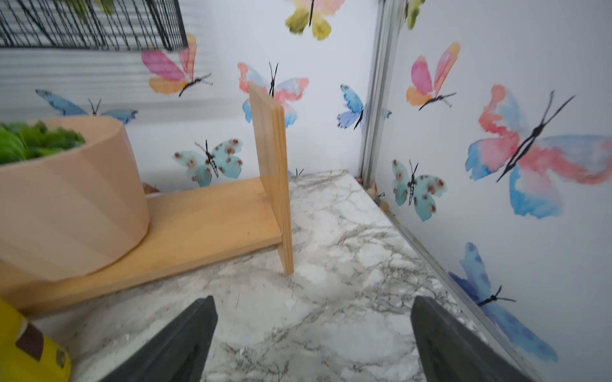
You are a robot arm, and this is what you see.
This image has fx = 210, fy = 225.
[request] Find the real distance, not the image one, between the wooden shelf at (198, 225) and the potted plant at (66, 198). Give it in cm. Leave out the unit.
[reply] 12.6
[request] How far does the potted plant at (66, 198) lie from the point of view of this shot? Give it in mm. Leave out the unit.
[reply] 175
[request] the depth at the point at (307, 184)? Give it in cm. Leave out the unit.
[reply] 52.1
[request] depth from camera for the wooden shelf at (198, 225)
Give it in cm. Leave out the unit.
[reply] 28.3
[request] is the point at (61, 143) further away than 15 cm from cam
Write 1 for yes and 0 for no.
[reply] 1
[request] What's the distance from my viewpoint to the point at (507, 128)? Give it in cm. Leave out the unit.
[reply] 25.7
